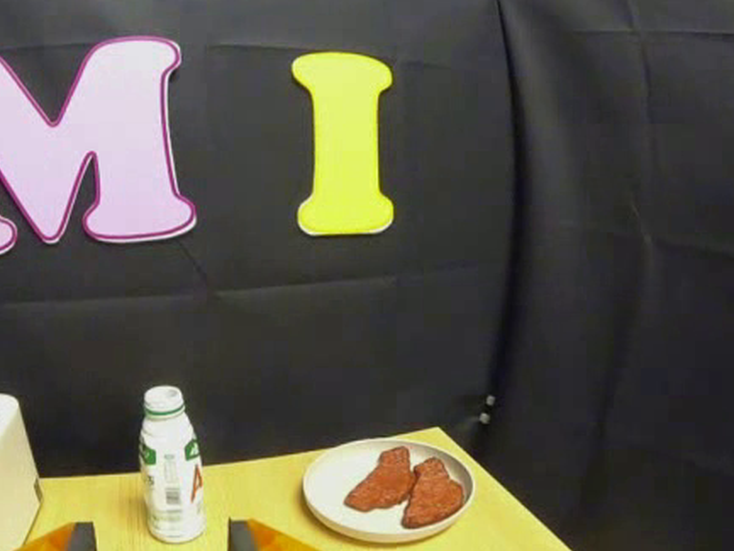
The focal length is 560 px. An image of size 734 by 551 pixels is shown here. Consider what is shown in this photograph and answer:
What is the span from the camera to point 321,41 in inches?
31.67

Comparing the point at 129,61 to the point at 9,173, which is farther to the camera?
the point at 129,61

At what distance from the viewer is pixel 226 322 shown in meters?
0.781

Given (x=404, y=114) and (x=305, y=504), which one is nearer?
(x=305, y=504)

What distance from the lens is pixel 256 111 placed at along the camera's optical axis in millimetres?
761

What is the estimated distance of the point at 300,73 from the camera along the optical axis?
2.596ft

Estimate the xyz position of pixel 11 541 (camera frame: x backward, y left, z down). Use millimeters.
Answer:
(-411, 337, 322)

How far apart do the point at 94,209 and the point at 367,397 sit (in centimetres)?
57.8

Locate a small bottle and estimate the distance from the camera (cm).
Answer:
(170,487), 48.2 cm

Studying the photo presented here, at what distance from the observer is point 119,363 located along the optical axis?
0.703m

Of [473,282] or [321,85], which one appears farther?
[473,282]

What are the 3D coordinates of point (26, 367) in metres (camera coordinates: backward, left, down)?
(-0.630, 0.457, 0.147)

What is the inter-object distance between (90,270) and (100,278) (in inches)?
0.77

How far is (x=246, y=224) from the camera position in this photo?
2.544 ft

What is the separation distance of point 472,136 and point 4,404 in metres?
0.899

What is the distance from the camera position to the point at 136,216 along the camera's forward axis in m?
0.686

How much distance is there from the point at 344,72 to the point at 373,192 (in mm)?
225

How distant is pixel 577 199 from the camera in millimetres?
956
